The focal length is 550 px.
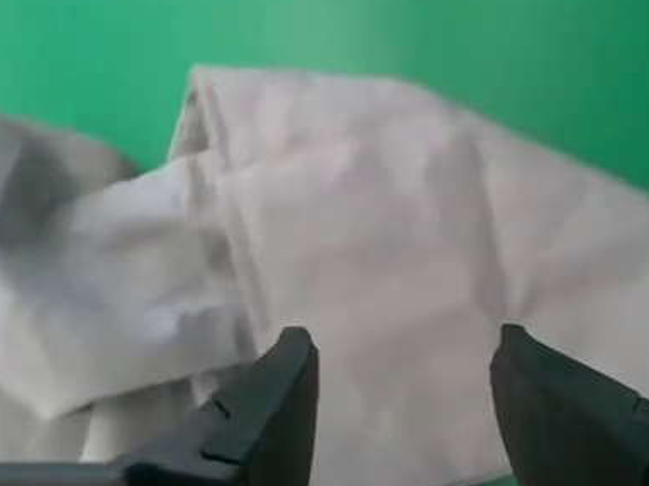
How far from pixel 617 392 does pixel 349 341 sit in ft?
0.379

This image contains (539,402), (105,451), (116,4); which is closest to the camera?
(539,402)

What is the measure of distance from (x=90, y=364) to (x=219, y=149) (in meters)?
0.083

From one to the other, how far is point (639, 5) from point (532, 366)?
182 millimetres

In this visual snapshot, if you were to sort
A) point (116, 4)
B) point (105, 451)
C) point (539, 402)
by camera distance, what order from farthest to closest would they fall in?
1. point (116, 4)
2. point (105, 451)
3. point (539, 402)

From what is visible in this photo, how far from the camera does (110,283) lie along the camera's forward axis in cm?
18.1

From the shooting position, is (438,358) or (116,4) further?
(116,4)

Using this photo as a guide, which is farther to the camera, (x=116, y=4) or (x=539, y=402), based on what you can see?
(x=116, y=4)

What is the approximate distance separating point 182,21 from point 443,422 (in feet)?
0.622

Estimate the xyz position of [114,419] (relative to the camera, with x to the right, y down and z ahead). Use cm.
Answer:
(-6.5, 5.5, 17.2)

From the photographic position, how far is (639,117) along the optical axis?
19.1 centimetres

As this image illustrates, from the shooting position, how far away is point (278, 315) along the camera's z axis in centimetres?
18.6

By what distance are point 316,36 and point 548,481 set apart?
0.190 metres

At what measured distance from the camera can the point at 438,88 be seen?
0.207 m

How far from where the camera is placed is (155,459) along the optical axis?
58mm

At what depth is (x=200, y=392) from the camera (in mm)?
178

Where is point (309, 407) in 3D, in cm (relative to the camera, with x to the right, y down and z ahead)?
(-0.2, 2.7, 8.9)

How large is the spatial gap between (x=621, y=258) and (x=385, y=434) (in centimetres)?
9.4

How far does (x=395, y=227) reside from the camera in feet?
0.598

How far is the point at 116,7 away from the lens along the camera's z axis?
0.795ft

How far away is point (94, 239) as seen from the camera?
18.6cm

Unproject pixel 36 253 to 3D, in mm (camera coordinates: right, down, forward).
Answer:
(-90, 3, 176)

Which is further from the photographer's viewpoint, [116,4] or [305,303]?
[116,4]
